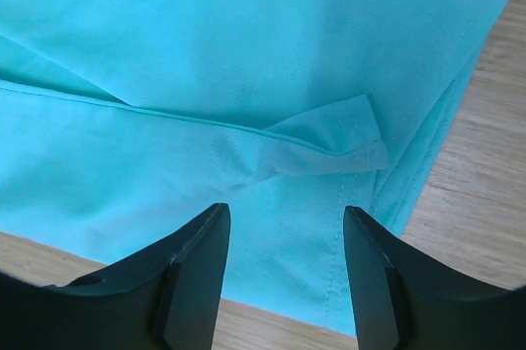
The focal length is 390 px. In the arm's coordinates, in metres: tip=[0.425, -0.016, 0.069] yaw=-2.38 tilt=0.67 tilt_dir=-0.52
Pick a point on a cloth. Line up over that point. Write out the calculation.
Cloth: at (277, 73)
Going straight down, the gripper lands at: (306, 180)
Gap right in the picture ~ -0.016 m
Gap up in the picture ~ 0.053 m
Picture right, in the arm's axes = (cos(yaw), sin(yaw)) = (cos(-2.38), sin(-2.38)) = (-0.724, -0.690)
Picture up, in the arm's axes = (-sin(yaw), cos(yaw)) = (0.690, -0.724)
Move = gap right * picture right + gap up * picture up = -0.016 * (-0.724, -0.690) + 0.053 * (0.690, -0.724) = (0.048, -0.027) m
Goal = tip + move = (0.425, -0.016) + (0.048, -0.027) = (0.473, -0.043) m
Length of the move = sqrt(0.048**2 + (-0.027)**2) = 0.055 m
Lined up before moving (within 0.02 m)? 0.055 >= 0.02, so no
